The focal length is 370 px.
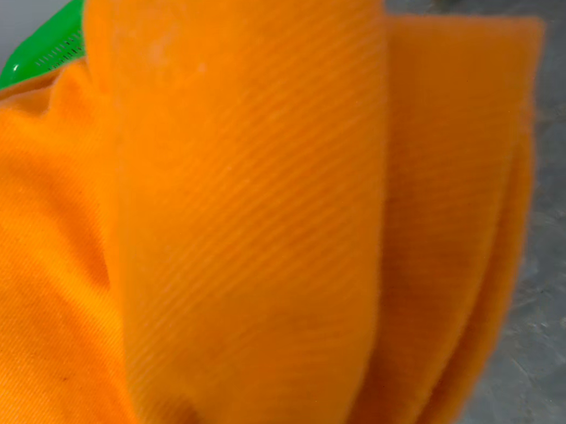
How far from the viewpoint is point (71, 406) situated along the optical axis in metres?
0.112

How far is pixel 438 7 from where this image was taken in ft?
1.056

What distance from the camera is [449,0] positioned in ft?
1.050

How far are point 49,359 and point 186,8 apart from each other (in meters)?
0.118

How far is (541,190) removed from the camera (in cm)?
28.8

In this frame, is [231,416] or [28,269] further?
[28,269]

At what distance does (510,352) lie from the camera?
0.279m

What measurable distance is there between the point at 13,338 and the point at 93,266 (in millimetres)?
41

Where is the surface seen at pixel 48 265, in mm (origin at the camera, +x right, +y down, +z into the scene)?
(-84, 18, 116)

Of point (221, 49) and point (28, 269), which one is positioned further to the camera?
point (28, 269)

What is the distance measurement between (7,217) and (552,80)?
336 mm

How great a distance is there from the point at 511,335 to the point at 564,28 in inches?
7.63

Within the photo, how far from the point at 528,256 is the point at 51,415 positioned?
0.298 meters

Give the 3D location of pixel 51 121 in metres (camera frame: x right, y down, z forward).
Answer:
(-0.076, -0.028, 0.109)

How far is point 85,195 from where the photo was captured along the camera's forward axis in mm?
112

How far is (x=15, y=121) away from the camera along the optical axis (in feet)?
0.365

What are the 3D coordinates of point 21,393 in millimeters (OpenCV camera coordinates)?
(-93, 61, 111)

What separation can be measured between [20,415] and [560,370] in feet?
1.019

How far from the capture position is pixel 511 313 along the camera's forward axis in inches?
11.13

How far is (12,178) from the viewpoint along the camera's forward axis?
113 mm
